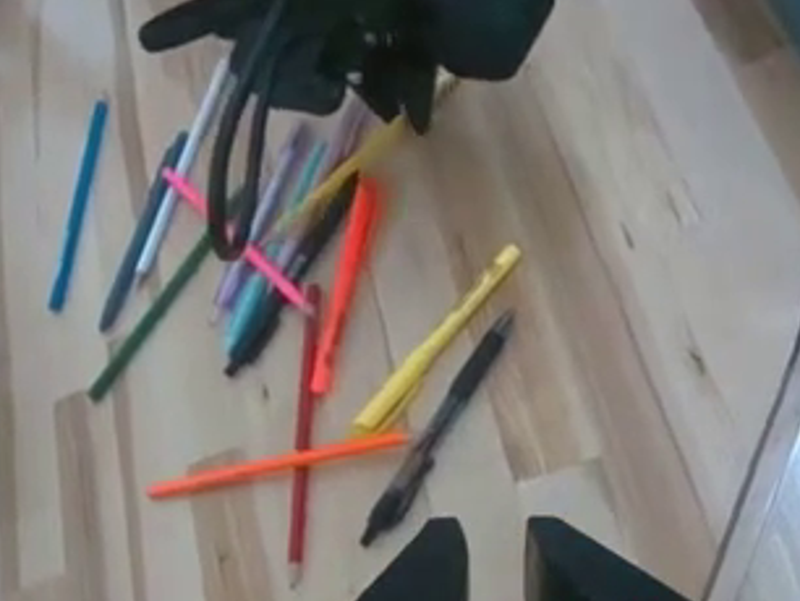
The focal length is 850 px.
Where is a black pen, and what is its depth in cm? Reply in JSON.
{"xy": [398, 497], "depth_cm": 42.9}
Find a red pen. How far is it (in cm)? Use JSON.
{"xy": [312, 291], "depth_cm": 48.7}
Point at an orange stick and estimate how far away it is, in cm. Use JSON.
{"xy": [236, 474], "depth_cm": 46.2}
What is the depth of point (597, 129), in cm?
46.4
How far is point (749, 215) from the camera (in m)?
0.421
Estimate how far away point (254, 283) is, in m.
0.501
